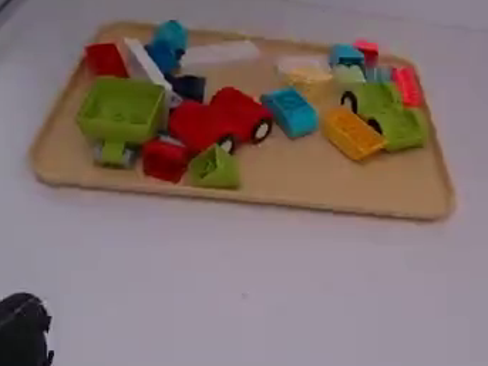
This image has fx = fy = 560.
Q1. Could you tell me whether the blue block at pixel (296, 117) would fit into a gap 8 cm wide? (Y/N)
A1. Y

Q2. Could you tell me whether the green vehicle at pixel (118, 117) would fit into a gap 4.6 cm wide? (Y/N)
A2. N

Q3. How far away does the blue block at pixel (296, 117) sit from the point where this was shot? Answer in a sentence.
A3. The blue block at pixel (296, 117) appears at a camera distance of 55.3 cm.

Q4. How far is the green vehicle at pixel (118, 117) to the blue block at pixel (296, 117)? Reply in plain English.
A4. Straight-line distance, the green vehicle at pixel (118, 117) to the blue block at pixel (296, 117): 16.7 cm.

Q5. What is the distance between the camera and the green vehicle at pixel (118, 117)? Answer in a sentence.
A5. Relative to the camera, the green vehicle at pixel (118, 117) sits at a depth of 49.8 cm.

